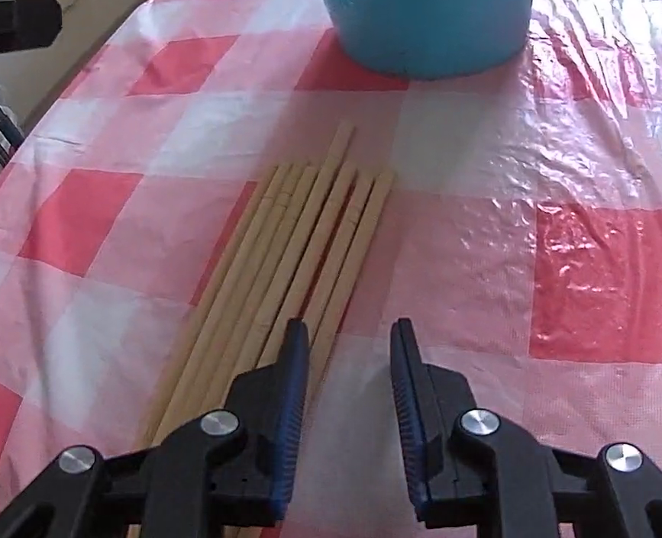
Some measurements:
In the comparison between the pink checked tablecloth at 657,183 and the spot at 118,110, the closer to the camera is the pink checked tablecloth at 657,183.
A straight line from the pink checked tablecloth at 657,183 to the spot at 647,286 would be 44 mm long.
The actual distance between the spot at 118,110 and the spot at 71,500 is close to 233 mm.
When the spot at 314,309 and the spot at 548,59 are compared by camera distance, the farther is the spot at 548,59.
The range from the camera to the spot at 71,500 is 57 mm.
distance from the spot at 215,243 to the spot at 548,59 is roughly 168 mm
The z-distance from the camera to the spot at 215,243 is 170 mm.
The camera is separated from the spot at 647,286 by 121 mm.
